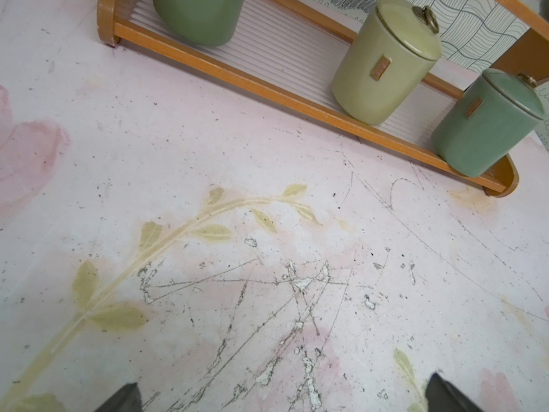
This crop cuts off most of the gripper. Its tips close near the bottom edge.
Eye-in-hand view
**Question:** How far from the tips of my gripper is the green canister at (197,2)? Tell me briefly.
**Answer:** 27.7 centimeters in a straight line.

